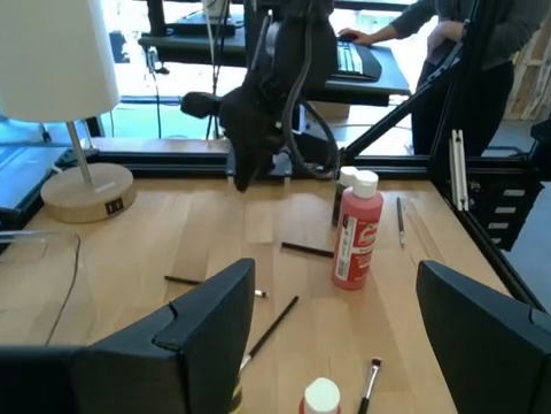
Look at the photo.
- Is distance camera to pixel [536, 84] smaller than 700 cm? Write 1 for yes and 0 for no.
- 1
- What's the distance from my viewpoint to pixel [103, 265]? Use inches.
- 20.9 in
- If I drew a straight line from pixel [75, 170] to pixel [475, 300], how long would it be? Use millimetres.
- 718 mm
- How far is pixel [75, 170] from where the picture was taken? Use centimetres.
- 67.2 cm
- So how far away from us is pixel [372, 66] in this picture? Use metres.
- 1.129 m
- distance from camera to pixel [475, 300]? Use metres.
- 0.075 m
